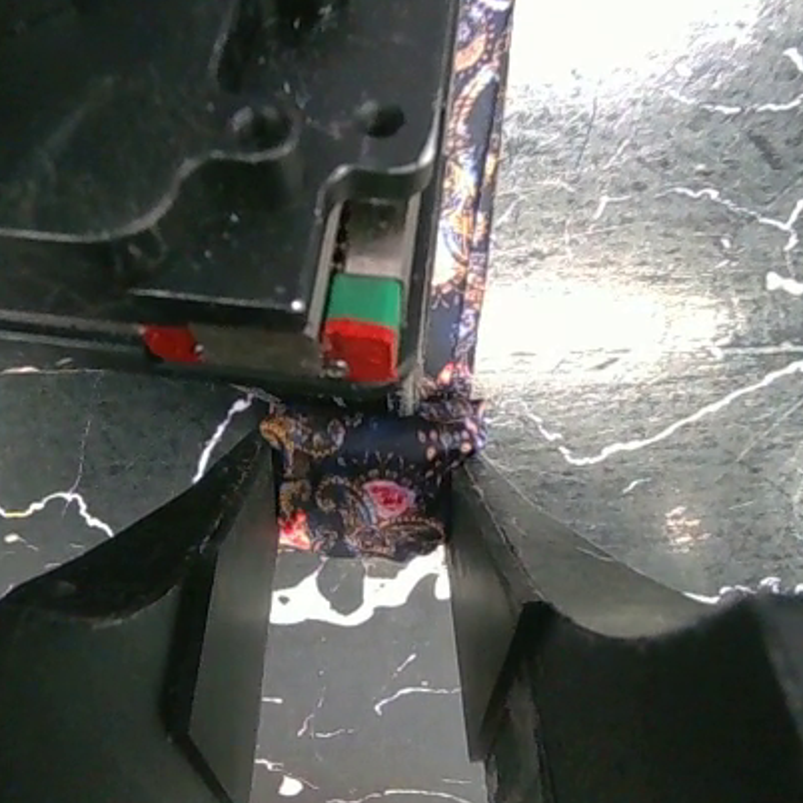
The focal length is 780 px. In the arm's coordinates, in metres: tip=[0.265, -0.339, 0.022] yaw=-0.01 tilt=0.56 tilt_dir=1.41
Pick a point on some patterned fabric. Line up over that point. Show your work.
Patterned fabric: pixel (362, 476)
Where the gripper would land: (366, 453)
Error right in the image: about -0.002 m
Error up in the image: about 0.006 m (as if seen from straight overhead; perspective puts the point's pixel below the landing spot)
Image right, in the arm's axes = (cos(yaw), sin(yaw)) = (cos(-0.01), sin(-0.01)) = (1.000, -0.010)
Image up, in the arm's axes = (-sin(yaw), cos(yaw)) = (0.010, 1.000)
Move = error right * image right + error up * image up = -0.002 * (1.000, -0.010) + 0.006 * (0.010, 1.000) = (-0.002, 0.006) m
New position = tip + move = (0.265, -0.339) + (-0.002, 0.006) = (0.263, -0.333) m
Length of the move = sqrt((-0.002)^2 + 0.006^2) = 0.006 m
Lined up before the move (within 0.02 m)? 0.006 < 0.02, so yes
